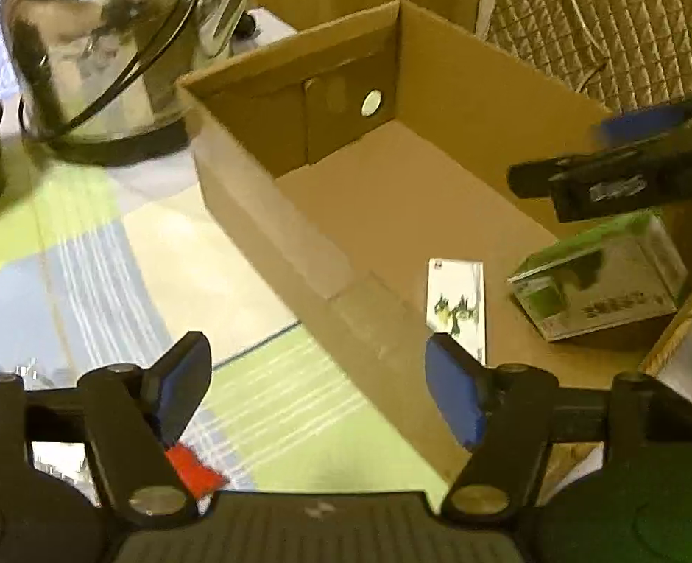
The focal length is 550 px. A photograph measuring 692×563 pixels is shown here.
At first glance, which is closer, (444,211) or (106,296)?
(106,296)

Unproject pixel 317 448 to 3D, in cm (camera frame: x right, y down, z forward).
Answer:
(-1.7, 10.3, 32.7)

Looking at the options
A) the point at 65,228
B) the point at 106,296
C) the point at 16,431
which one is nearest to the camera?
the point at 16,431

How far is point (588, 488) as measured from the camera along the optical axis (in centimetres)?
6.3

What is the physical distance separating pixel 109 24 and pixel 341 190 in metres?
0.24

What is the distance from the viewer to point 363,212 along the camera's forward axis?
447mm

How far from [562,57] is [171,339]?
2.389 ft

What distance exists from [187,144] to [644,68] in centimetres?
62.6

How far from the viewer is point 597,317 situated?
0.32 metres

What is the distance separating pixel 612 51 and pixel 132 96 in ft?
2.17

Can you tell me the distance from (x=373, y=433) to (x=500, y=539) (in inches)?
11.16

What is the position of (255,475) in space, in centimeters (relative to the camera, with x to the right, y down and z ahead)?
(-5.3, 11.8, 31.4)

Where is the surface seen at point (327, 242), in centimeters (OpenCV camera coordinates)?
(-0.9, -1.8, 26.3)

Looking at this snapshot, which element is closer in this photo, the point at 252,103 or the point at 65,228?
the point at 252,103

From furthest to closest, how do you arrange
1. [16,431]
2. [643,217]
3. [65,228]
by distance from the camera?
1. [65,228]
2. [643,217]
3. [16,431]

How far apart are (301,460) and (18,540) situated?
0.28 m

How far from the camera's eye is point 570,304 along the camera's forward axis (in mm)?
331

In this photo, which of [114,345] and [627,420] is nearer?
[627,420]

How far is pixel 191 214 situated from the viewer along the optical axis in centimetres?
44.5

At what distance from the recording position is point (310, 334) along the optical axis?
37.7 cm

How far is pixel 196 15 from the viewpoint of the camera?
410 mm

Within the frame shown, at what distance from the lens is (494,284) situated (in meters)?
0.40

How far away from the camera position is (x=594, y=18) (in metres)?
0.69
